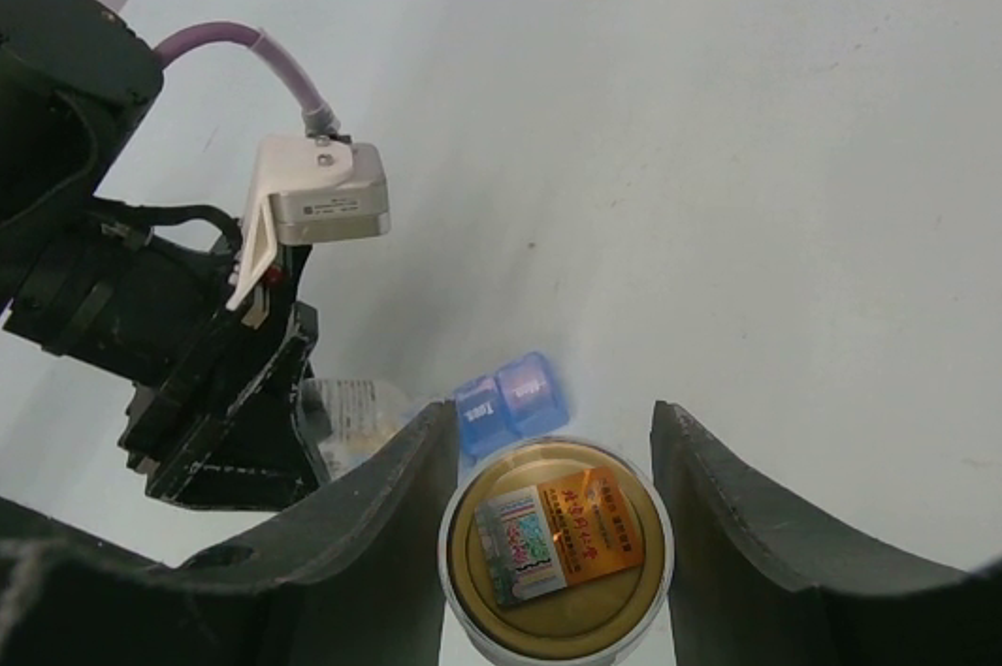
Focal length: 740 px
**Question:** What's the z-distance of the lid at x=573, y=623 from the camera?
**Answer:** 11.0cm.

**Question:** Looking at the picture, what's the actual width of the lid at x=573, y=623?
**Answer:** 3.4cm.

